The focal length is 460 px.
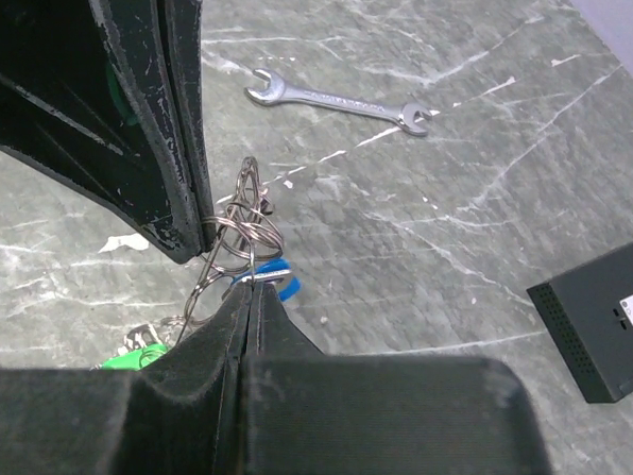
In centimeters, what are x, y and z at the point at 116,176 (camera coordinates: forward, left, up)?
(13.4, 6.1, 1.8)

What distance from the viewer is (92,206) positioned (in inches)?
12.49

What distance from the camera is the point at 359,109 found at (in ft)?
1.37

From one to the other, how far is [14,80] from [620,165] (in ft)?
1.82

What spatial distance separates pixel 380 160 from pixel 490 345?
0.577 feet

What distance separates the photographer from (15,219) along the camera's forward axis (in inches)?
11.73

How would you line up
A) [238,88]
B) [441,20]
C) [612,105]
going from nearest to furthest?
[238,88]
[441,20]
[612,105]

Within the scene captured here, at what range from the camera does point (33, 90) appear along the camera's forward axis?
0.11 m

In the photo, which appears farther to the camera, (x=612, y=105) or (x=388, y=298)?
(x=612, y=105)

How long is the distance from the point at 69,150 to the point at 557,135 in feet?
1.59

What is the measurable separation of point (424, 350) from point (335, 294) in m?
0.08

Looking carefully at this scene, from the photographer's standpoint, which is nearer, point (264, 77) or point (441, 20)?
point (264, 77)

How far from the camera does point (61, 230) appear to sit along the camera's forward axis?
305 millimetres

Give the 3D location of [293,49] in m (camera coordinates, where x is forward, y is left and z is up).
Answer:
(0.423, 0.022, 0.173)

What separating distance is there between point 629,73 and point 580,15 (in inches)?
3.53

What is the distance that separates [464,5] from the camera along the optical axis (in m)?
0.52

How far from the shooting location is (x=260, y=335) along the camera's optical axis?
3.81 inches

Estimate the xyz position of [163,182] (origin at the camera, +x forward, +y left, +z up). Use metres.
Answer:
(0.129, 0.044, 0.016)

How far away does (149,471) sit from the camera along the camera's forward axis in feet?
0.13

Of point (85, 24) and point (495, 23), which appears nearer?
point (85, 24)

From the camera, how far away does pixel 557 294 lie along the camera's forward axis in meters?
0.39

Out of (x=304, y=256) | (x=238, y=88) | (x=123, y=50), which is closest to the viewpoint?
(x=123, y=50)

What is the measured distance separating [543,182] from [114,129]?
1.423 feet
